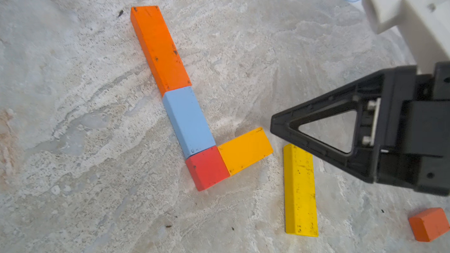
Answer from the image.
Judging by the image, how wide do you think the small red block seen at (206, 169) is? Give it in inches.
roughly 1.3 in
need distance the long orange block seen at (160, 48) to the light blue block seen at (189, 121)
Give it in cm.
roughly 7.4 cm
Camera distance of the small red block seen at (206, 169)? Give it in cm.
roughly 19.1 cm
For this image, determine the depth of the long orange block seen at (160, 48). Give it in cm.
roughly 20.7 cm
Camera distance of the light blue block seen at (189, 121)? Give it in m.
roughly 0.197 m
